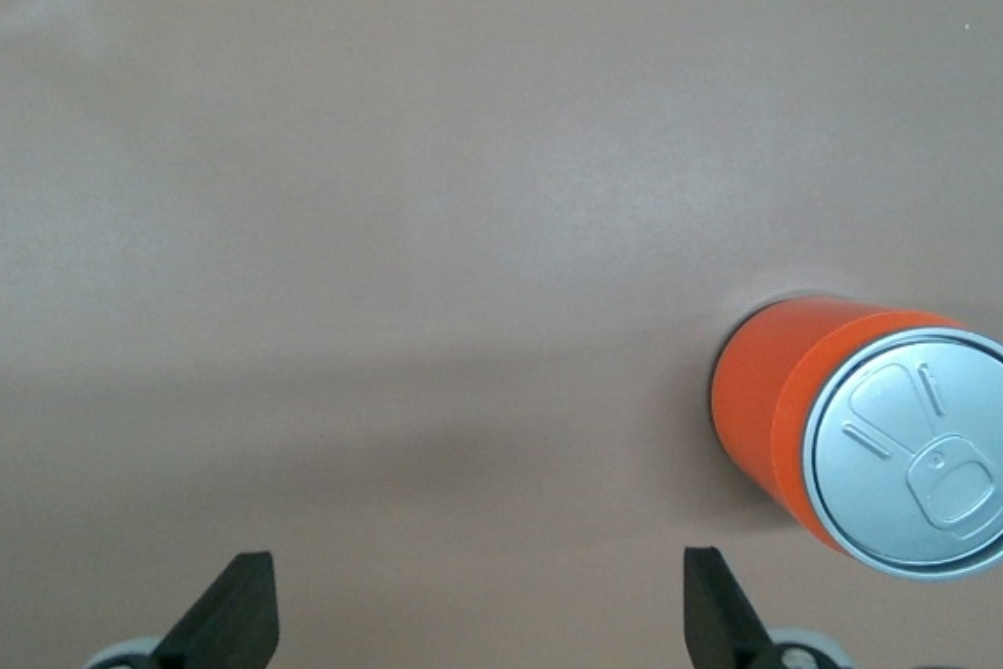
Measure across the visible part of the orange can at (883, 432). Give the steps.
Physical size ≈ 16.7 cm
Endpoints: (831, 547), (938, 314)
Size in the image = √((938 − 831)² + (547 − 314)²) = 256 px
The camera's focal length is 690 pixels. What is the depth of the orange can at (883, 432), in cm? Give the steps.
Depth = focal length × physical size ÷ size in the image = 690 × 16.7 ÷ 256 = 45.0 cm
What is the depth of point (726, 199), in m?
0.632
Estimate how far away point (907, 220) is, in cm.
63.0
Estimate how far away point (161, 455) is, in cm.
65.5
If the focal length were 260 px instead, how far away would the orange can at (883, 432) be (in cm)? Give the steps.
Depth = focal length × physical size ÷ size in the image = 260 × 16.7 ÷ 256 = 17.0 cm
